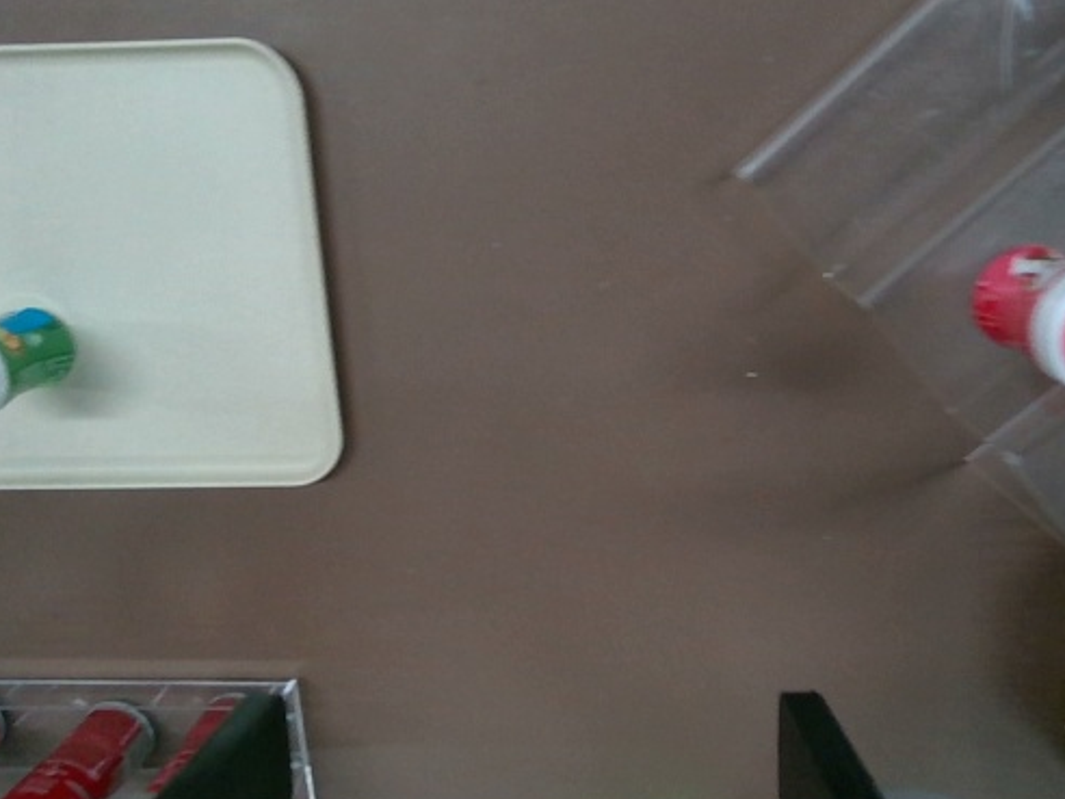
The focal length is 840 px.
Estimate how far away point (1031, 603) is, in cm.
56.5
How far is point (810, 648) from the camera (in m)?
0.579
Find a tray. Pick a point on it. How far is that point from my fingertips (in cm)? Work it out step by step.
Where the fingertips would meet: at (537, 699), depth ≈ 15.5 cm
Tray: at (148, 217), depth ≈ 49.7 cm
Forward = object depth - fingertip depth = 49.7 - 15.5 = 34.2 cm
Right of the fingertips ≈ -25.6 cm
Down from the fingertips ≈ -17.1 cm
Distance = sqrt(forward^2 + right^2 + down^2) = sqrt(34.2^2 + (-25.6)^2 + (-17.1)^2) = 46.0 cm
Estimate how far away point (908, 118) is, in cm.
47.4
